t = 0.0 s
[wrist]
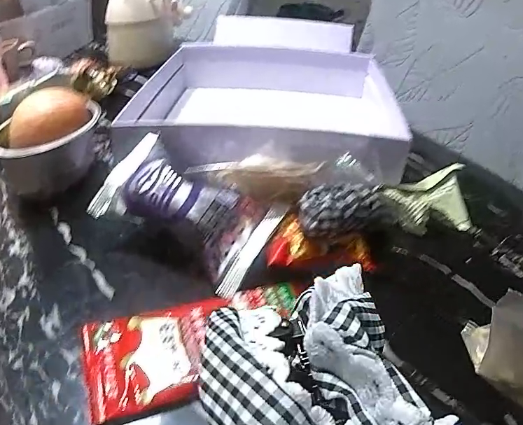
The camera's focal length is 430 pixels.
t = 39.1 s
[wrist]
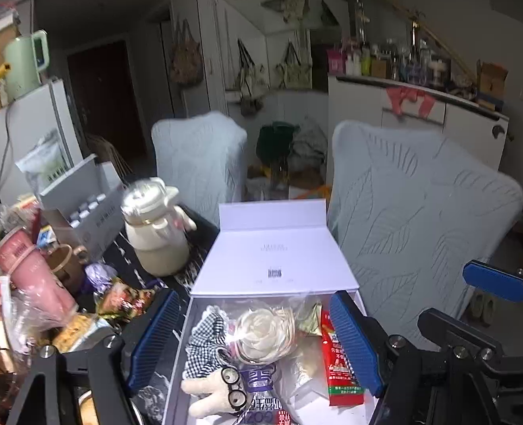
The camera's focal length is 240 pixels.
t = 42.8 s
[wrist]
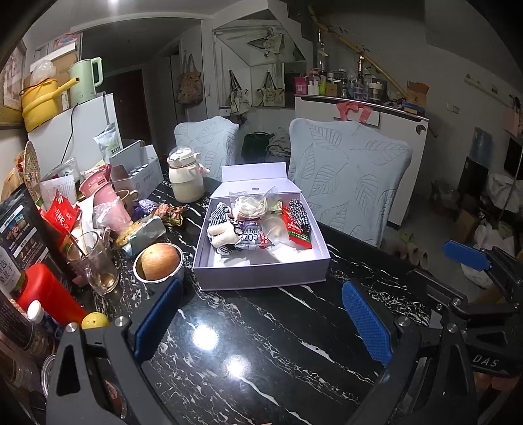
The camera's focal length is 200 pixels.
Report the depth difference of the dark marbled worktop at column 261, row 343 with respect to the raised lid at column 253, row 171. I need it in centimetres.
-41.8
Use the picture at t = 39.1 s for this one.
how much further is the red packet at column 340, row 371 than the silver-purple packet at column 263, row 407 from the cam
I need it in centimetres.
4.8
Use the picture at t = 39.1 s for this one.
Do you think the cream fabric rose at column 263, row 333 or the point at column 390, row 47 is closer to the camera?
cream fabric rose at column 263, row 333
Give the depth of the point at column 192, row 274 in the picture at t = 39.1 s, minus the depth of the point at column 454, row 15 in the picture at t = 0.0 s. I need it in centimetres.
-21.3
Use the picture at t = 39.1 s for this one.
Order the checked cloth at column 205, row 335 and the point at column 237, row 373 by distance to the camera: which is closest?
point at column 237, row 373
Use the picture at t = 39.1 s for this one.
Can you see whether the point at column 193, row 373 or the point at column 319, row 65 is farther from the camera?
point at column 319, row 65
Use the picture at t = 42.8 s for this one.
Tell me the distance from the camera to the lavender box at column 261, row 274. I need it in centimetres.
30.9
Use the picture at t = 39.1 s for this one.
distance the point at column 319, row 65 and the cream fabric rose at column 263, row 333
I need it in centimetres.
257.4
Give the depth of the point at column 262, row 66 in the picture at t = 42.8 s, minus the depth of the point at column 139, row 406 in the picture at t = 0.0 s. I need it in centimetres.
177.0
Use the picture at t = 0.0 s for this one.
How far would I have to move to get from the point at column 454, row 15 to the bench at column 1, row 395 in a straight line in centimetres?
75.6
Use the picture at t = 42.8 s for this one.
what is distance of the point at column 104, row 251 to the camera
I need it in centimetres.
33.2
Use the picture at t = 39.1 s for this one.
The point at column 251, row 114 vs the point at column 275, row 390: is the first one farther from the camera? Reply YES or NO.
YES
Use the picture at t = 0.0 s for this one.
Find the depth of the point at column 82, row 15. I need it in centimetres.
69.4
